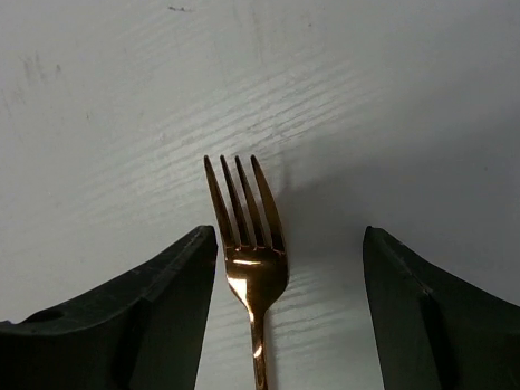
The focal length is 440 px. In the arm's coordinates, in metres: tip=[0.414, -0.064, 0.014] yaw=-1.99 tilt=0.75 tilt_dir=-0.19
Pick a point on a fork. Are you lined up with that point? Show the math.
Fork: at (248, 244)
Where the gripper would land if lowered vertically: (292, 229)
Error right in the image ≈ -0.015 m
Error up in the image ≈ -0.006 m
Image right, in the arm's axes = (cos(yaw), sin(yaw)) = (cos(-1.99), sin(-1.99)) = (-0.407, -0.913)
Image up, in the arm's axes = (-sin(yaw), cos(yaw)) = (0.913, -0.407)
Move = error right × image right + error up × image up = -0.015 × (-0.407, -0.913) + (-0.006) × (0.913, -0.407) = (0.001, 0.016) m
New position = tip + move = (0.414, -0.064) + (0.001, 0.016) = (0.415, -0.048) m
Length of the move = √(0.001² + 0.016²) = 0.016 m
Lined up (within 0.02 m)? 0.016 < 0.02, so yes
